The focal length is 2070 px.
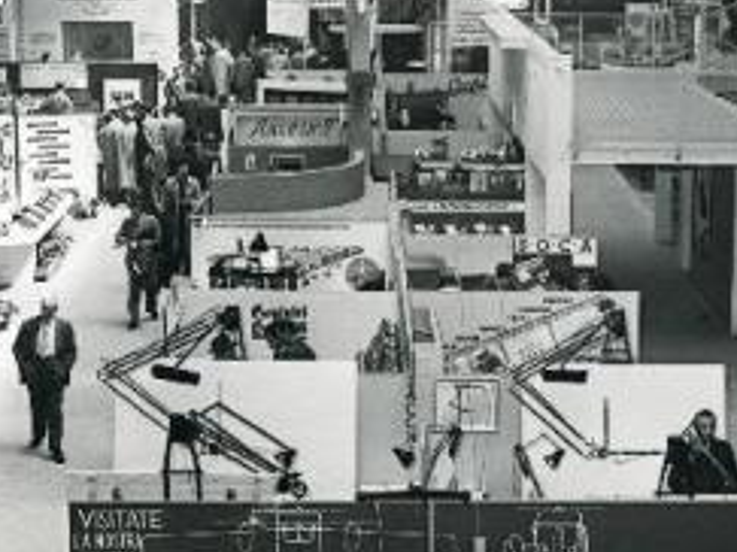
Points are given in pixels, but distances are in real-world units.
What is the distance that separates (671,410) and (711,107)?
33.4ft

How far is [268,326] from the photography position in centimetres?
1623

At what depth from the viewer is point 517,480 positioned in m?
14.9

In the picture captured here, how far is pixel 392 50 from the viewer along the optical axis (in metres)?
43.3

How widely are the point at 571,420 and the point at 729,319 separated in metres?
9.23

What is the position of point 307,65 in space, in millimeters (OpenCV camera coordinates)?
(-1108, -3861, 37947)

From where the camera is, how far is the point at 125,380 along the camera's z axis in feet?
47.7

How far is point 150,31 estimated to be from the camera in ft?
131

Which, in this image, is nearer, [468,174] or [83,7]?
[468,174]

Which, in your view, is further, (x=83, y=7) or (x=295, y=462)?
(x=83, y=7)

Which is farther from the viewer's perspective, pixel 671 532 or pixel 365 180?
pixel 365 180

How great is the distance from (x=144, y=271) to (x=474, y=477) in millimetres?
9380

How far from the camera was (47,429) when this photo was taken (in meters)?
18.7

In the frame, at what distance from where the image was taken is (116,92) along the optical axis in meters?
35.1

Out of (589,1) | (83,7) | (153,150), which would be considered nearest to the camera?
(153,150)

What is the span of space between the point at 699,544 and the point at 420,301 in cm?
537

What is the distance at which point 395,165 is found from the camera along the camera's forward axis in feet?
87.3

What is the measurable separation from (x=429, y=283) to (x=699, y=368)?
4933 mm

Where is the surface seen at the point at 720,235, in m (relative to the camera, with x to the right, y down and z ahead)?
(4.31, -0.50, 25.20)

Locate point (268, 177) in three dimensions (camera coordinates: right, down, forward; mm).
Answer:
(-1085, -1071, 22528)

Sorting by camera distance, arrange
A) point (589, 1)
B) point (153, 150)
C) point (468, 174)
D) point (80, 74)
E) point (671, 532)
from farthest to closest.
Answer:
point (589, 1), point (80, 74), point (153, 150), point (468, 174), point (671, 532)

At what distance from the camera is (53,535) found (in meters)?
16.2

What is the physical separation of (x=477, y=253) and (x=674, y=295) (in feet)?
22.8
